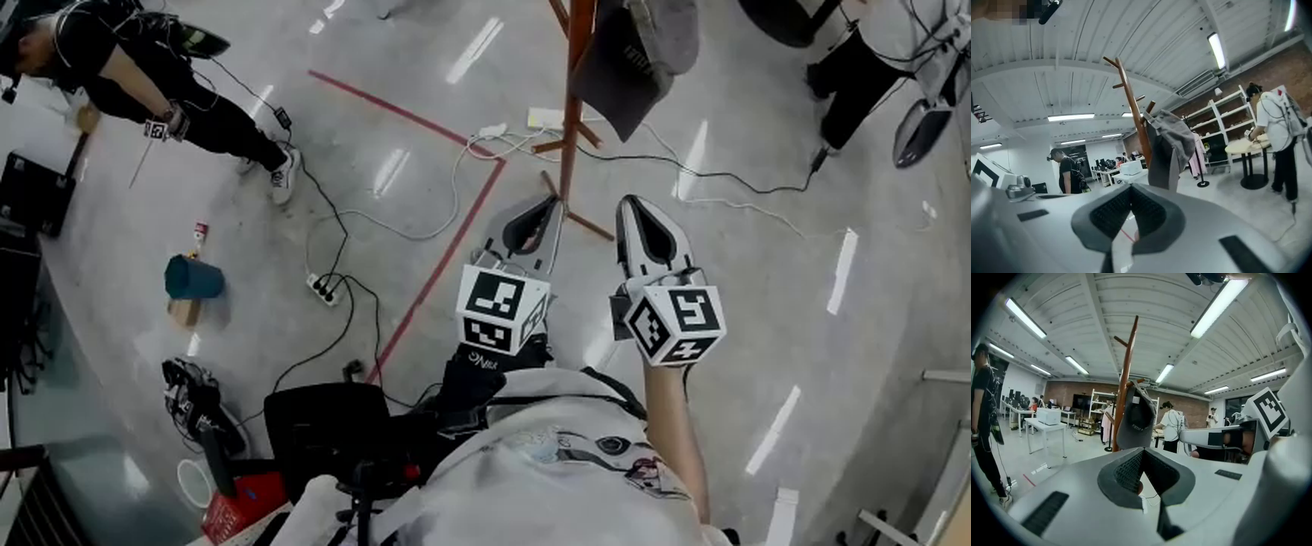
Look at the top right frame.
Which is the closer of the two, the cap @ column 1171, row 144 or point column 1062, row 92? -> The cap @ column 1171, row 144
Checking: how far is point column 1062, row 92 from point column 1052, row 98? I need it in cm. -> 31.9 centimetres
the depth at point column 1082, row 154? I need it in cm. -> 435.4 centimetres
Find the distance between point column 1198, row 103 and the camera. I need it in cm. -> 301.1 centimetres
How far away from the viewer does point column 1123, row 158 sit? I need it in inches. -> 156.8 inches
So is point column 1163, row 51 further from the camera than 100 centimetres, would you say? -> Yes
